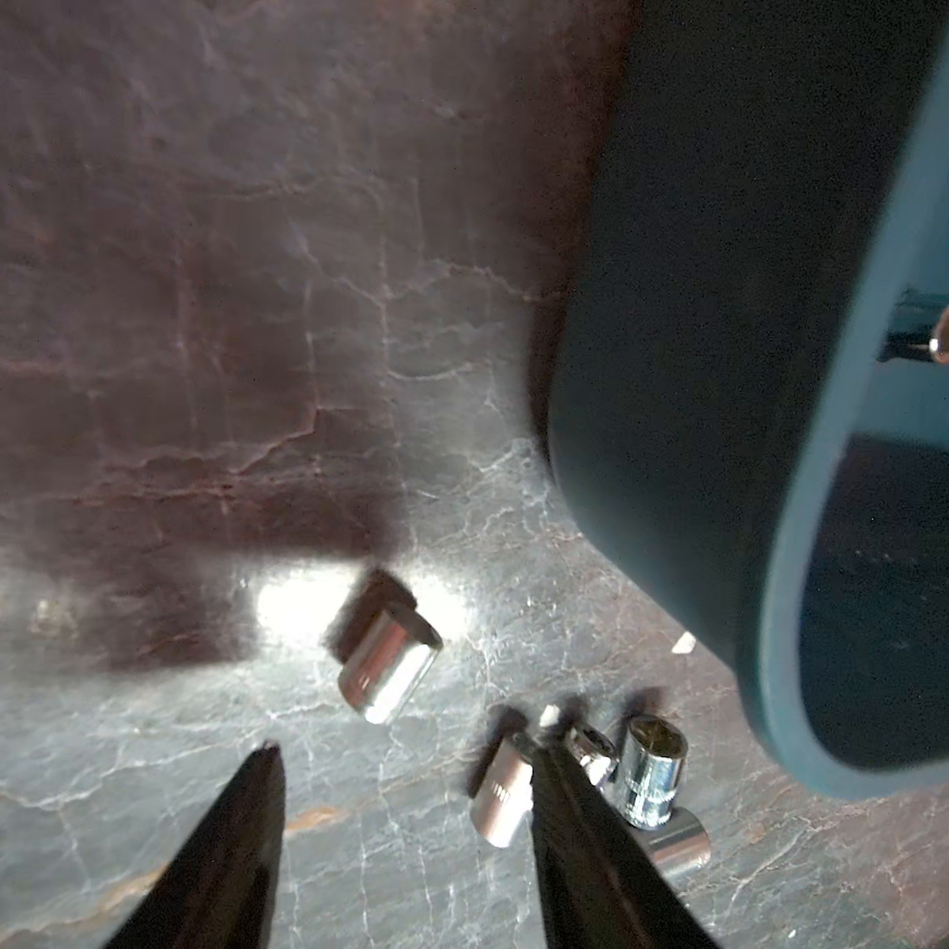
From the wrist camera's point of view, how high or low is the short socket @ (395, 654) relative to the gripper's aim in mm? Spell it out. -> Up: eight millimetres
How far does the TCP still need to travel forward to reach the level of the short socket @ (395, 654) in mm? Spell it out. -> Nineteen millimetres
